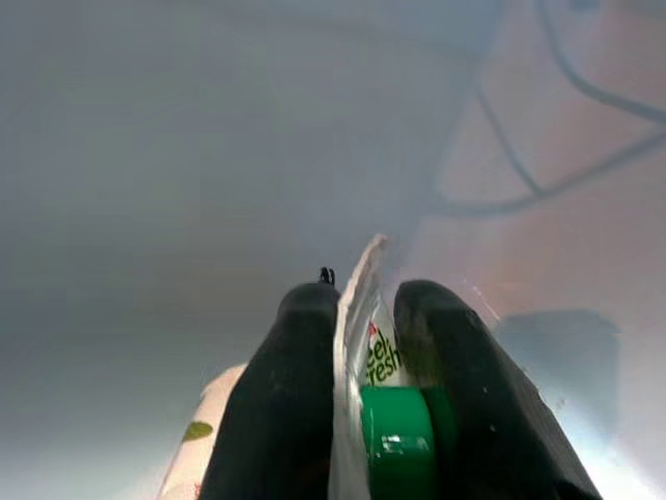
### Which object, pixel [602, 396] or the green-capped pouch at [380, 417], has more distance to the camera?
pixel [602, 396]

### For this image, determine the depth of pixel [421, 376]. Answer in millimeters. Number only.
73

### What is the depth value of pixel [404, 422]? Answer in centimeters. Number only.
6.6

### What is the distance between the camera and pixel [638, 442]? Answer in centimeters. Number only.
16.2

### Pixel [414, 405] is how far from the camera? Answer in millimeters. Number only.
68

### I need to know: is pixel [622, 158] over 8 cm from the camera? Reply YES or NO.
YES

